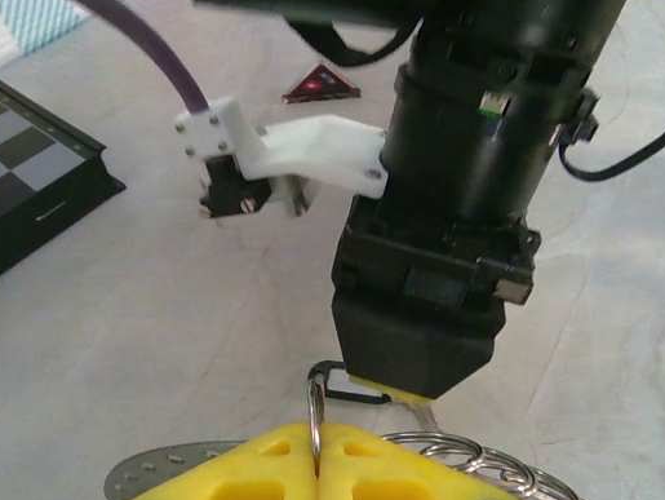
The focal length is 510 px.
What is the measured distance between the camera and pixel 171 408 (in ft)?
0.90

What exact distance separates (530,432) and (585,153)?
0.23 meters

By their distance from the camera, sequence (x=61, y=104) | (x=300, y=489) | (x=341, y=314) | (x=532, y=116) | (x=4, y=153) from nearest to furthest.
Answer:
1. (x=300, y=489)
2. (x=532, y=116)
3. (x=341, y=314)
4. (x=4, y=153)
5. (x=61, y=104)

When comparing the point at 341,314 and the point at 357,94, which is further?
the point at 357,94

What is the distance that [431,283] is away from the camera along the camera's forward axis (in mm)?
168

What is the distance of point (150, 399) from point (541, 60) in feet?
0.82

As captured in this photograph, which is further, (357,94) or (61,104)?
(61,104)

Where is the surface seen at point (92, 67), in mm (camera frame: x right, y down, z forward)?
(-258, -196, 535)

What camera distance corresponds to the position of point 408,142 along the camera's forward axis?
0.536 ft

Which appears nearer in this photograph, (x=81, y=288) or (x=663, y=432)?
(x=663, y=432)

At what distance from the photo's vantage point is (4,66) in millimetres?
562

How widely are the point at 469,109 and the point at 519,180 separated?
3.0cm

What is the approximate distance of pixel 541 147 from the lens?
156mm

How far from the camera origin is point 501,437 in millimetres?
252

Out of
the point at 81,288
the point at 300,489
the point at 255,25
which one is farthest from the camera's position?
the point at 255,25

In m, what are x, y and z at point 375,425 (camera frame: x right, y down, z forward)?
(0.022, 0.091, 0.261)

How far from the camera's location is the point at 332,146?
0.19 metres

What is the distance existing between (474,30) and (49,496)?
281 mm

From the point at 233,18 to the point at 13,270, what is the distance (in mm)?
381

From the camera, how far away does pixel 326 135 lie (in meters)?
0.19

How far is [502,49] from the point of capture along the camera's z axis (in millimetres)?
138

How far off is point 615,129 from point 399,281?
0.32 m

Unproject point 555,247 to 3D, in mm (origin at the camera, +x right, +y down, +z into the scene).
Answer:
(143, -2, 329)
